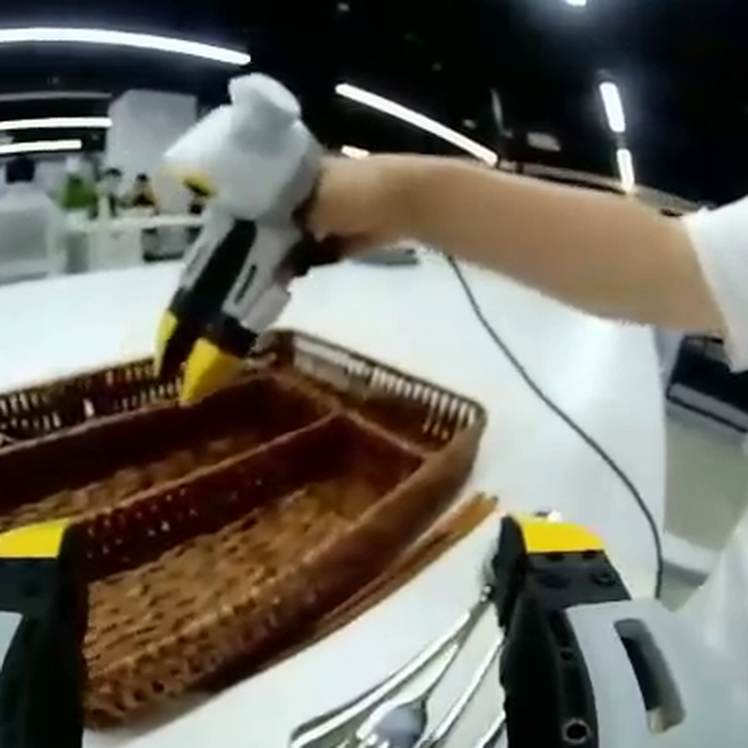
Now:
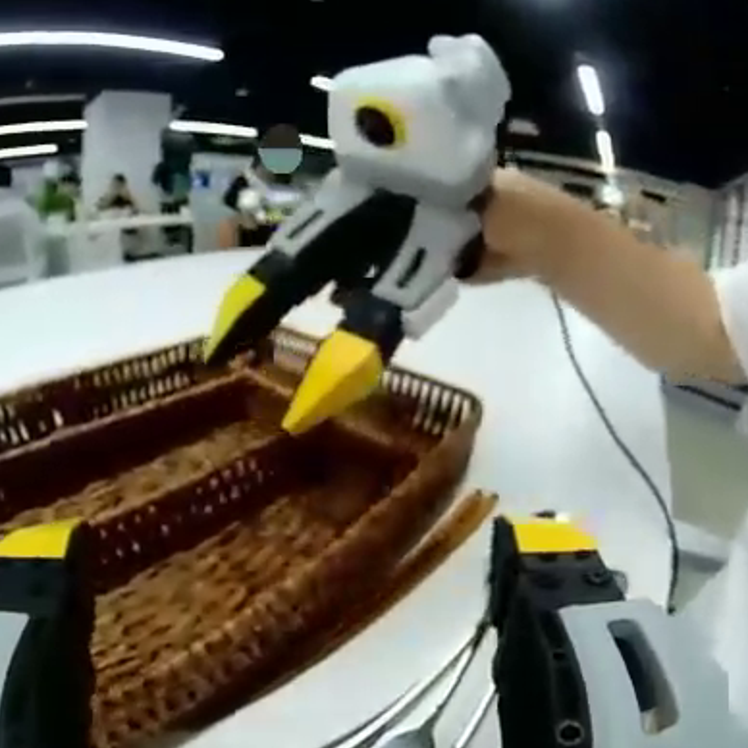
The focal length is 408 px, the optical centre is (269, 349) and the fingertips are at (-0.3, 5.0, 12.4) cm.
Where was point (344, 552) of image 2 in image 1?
[353, 540]
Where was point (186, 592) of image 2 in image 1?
[209, 570]
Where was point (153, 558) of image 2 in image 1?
[181, 537]
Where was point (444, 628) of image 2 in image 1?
[445, 609]
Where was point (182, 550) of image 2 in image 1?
[206, 533]
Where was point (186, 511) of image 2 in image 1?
[212, 497]
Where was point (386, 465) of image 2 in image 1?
[396, 463]
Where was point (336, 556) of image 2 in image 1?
[346, 543]
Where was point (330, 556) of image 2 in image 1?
[340, 542]
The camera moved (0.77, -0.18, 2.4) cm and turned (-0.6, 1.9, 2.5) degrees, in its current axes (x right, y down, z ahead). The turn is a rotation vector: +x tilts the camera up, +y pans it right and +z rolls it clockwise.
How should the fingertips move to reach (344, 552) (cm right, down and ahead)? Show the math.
Match in image 1: (353, 540)
Lens distortion: too large to triangulate
Depth ≈ 15.5 cm
Right of the camera ≈ 3.1 cm
Down from the camera ≈ 8.5 cm
Offset = (right, down, depth) - fingertips = (3.1, 8.5, 15.5) - (-0.3, 5.0, 12.4) = (3.4, 3.5, 3.1) cm
Would the fingertips close on that exact spot? no
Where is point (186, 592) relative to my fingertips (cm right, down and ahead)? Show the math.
Match in image 1: (209, 570)
Lens distortion: too large to triangulate
Depth ≈ 17.5 cm
Right of the camera ≈ -4.2 cm
Down from the camera ≈ 12.2 cm
Offset = (right, down, depth) - fingertips = (-4.2, 12.2, 17.5) - (-0.3, 5.0, 12.4) = (-3.9, 7.2, 5.1) cm
Would the fingertips close on that exact spot? no
